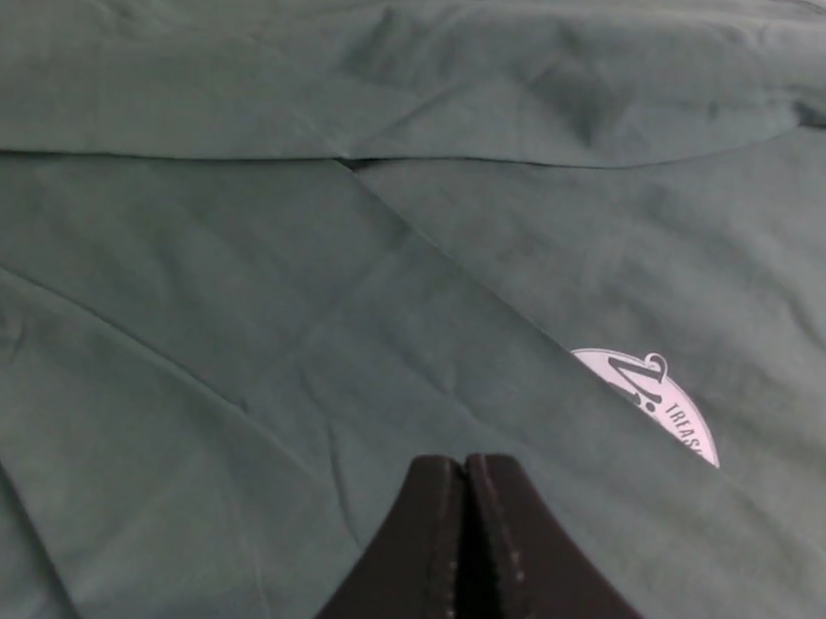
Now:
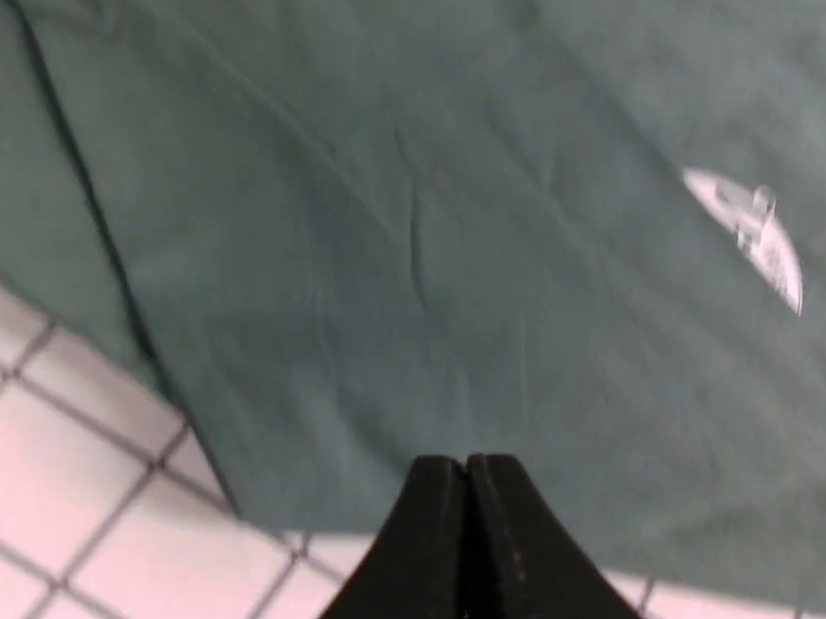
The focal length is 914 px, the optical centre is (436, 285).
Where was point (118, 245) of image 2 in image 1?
[47, 559]
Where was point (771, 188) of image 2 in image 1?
[659, 346]
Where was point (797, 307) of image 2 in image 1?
[713, 459]
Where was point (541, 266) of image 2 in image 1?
hidden
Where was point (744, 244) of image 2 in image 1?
[648, 407]
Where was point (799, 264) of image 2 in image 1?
[702, 415]
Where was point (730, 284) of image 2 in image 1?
[641, 452]
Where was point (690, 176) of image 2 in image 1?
[581, 351]
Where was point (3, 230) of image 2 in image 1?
out of view
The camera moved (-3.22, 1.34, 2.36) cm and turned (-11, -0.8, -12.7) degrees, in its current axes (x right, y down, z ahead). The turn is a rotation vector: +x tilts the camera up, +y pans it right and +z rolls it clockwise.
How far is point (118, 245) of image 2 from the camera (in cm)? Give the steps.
Match in image 1: (47, 559)
Lens distortion: small
Without the rotation = (47, 559) rotated by (11, 0.8, 12.7) degrees = (43, 290)
Shift in x = 43 - 118 = -75 px
Pixels from centre = 43 - 436 = -393 px
Depth = (focal length * move right - pixels from centre * move ahead) / shift = (914 * (-3.22) - (-393) * 2.36) / (-75) = (-2943.08 - (-927.48)) / (-75) = -2015.6 / (-75) = 26.9 cm
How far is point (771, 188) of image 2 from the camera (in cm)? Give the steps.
Match in image 1: (659, 346)
Lens distortion: small
Without the rotation = (659, 346) rotated by (11, 0.8, 12.7) degrees = (673, 221)
Shift in x = 673 - 771 = -98 px
Pixels from centre = 673 - 436 = 237 px
Depth = (focal length * move right - pixels from centre * move ahead) / shift = (914 * (-3.22) - 237 * 2.36) / (-98) = (-2943.08 - 559.32) / (-98) = -3502.4 / (-98) = 35.7 cm
